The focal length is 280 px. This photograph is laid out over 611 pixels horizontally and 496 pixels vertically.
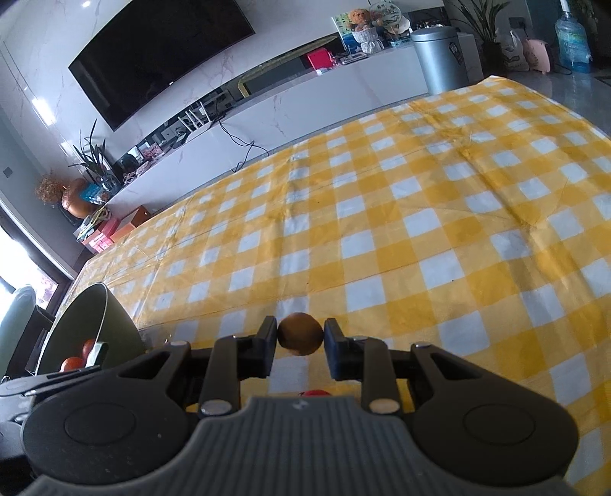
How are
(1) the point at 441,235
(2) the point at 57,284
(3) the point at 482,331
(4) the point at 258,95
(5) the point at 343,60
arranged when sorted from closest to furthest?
1. (3) the point at 482,331
2. (1) the point at 441,235
3. (5) the point at 343,60
4. (4) the point at 258,95
5. (2) the point at 57,284

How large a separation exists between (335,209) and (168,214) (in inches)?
15.20

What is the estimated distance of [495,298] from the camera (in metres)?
0.16

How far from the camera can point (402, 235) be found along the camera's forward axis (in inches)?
9.25

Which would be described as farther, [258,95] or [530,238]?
[258,95]

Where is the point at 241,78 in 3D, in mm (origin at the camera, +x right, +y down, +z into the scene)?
(-378, -1136, 1545)

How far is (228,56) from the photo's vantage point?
1.40 m

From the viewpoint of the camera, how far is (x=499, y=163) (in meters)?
0.23

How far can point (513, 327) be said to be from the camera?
0.456ft

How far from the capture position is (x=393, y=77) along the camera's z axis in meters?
1.29

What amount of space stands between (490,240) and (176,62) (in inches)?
73.01

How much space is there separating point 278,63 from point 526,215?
177.9cm

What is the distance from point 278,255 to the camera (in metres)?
0.29

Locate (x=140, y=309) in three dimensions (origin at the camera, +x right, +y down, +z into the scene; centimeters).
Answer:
(-22.4, 7.3, 35.0)

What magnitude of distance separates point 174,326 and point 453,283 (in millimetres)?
278

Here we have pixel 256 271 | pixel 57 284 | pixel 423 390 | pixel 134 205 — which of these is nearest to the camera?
pixel 423 390

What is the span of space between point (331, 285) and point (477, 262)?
11.9 cm

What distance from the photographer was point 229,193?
454mm

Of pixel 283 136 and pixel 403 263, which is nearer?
pixel 403 263

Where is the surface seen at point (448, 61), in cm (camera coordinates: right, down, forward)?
(69.9, -92.6, 98.3)

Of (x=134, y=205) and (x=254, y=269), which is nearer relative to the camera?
(x=254, y=269)

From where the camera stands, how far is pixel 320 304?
0.23 meters

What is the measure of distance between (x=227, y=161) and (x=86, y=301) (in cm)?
152.1
